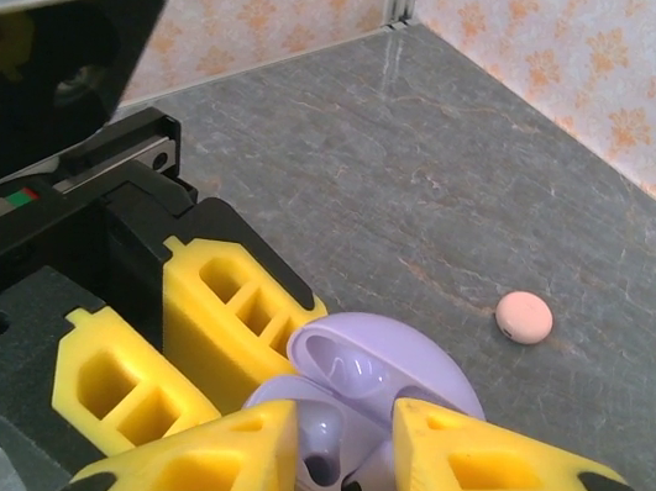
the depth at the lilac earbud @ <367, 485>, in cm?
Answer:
Looks like 9.1 cm.
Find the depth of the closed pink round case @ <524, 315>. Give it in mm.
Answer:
I'd estimate 424 mm.
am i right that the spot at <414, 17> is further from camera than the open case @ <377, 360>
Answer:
Yep.
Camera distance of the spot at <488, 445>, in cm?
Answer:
I'd estimate 7.0 cm.
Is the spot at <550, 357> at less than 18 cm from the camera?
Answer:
Nope.
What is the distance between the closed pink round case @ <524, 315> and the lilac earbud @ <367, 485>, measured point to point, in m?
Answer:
About 0.373 m, straight-line.
